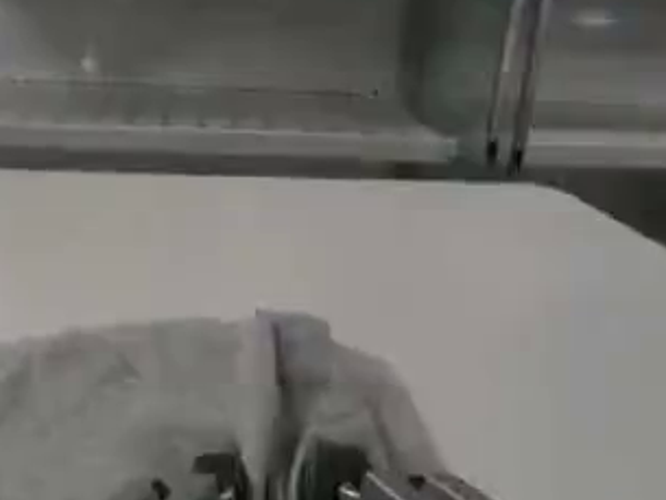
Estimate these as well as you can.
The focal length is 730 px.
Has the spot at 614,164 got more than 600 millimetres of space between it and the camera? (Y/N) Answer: Y
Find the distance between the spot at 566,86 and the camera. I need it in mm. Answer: Approx. 1619 millimetres
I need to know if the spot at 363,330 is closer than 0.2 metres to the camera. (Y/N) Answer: N
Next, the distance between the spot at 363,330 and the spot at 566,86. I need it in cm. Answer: Approx. 139.2 centimetres
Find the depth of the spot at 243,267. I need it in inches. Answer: Approx. 17.3 inches
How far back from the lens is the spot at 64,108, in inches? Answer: Approx. 48.4 inches
